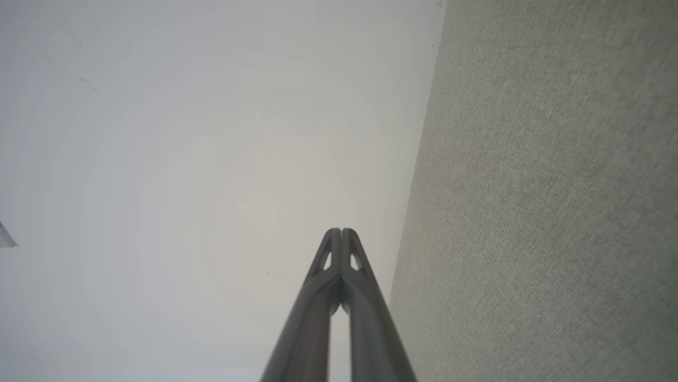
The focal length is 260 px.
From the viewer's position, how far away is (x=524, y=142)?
0.542 feet

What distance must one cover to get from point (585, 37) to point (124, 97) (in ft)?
2.034

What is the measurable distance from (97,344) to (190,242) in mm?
487

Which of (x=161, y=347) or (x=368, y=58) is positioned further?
(x=161, y=347)

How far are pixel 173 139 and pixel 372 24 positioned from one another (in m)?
0.437

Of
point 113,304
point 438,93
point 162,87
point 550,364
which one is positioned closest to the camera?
point 550,364

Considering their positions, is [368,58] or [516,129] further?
[368,58]

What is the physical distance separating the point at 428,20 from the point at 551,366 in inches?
20.46

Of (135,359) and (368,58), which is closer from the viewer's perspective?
(368,58)

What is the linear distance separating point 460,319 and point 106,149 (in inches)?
26.01

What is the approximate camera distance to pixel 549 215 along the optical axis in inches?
5.78

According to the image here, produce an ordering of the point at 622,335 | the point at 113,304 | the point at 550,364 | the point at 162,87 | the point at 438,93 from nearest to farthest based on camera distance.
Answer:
the point at 622,335
the point at 550,364
the point at 438,93
the point at 162,87
the point at 113,304

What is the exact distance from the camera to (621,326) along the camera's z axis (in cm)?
11.0

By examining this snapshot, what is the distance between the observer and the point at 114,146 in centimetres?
49.9

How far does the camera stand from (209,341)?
0.764 m

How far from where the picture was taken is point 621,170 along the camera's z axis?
0.110m

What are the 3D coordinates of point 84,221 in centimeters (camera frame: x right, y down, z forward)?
(-57.4, 6.8, 56.7)

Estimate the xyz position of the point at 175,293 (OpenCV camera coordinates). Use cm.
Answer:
(-43.5, 27.3, 68.4)

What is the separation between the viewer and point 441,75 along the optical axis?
306 millimetres

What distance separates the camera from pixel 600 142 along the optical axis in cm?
11.8

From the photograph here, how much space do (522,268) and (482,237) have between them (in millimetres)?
44

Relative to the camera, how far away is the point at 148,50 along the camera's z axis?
0.427 m

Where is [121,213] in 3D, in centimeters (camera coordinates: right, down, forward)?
(-48.4, 4.9, 56.8)
